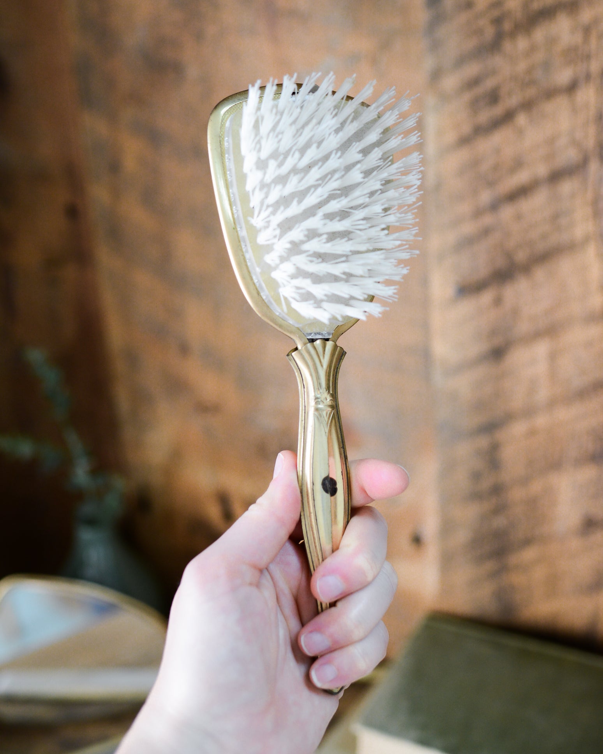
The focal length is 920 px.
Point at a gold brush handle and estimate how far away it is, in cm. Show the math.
Position in the image: (320, 451)
Edge pixels: (317, 340), (335, 690)
Apparent size = sqrt((335 - 317)**2 + (690 - 340)**2) = 350 px
Real size ~ 13.1 cm
Distance = focal length * real size / apparent size = 920 * 13.1 / 350 = 34.4 cm
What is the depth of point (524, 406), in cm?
48.5
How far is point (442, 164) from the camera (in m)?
0.475
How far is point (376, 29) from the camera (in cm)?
48.3
